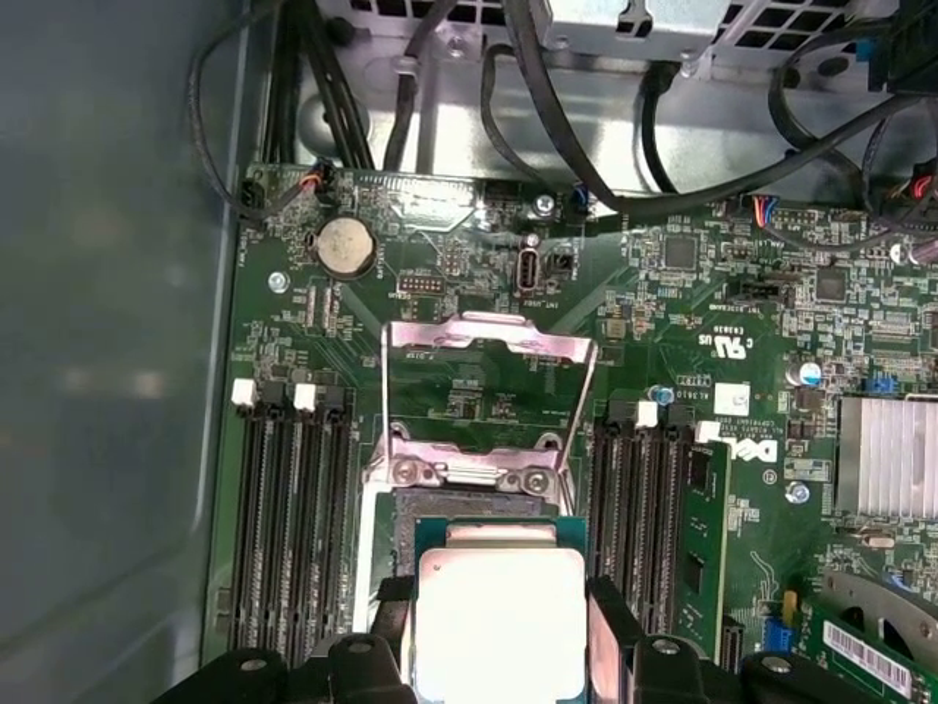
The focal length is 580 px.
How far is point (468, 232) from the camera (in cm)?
21.4
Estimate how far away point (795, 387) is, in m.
0.214
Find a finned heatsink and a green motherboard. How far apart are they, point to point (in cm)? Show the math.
Finned heatsink: pixel (887, 468), depth: about 20.2 cm
Green motherboard: pixel (705, 319), depth: about 21.4 cm
Gap across the image: about 8.0 cm
Depth gap = 21.4 - 20.2 = 1.2 cm
Straight-line distance = sqrt(gap across the image^2 + depth gap^2) = sqrt(8.0^2 + 1.2^2) = 8.1 cm
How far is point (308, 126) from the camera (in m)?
0.230
